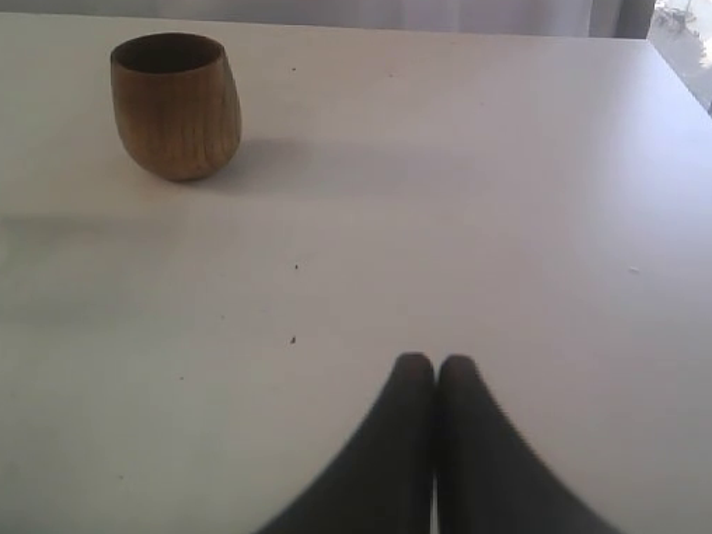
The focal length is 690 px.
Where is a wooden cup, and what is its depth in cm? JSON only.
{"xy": [175, 103], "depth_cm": 41.5}
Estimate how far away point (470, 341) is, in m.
0.356
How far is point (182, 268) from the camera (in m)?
0.391
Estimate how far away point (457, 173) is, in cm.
49.3
